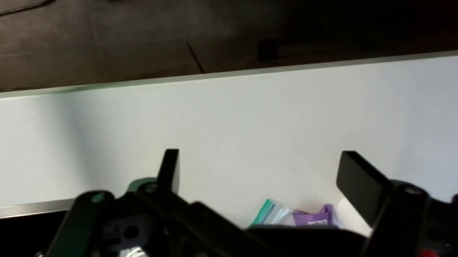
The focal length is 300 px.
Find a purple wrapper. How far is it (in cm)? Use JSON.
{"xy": [321, 218], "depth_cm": 45.9}
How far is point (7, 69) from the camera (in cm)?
108.1
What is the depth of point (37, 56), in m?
1.076
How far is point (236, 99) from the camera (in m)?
0.392
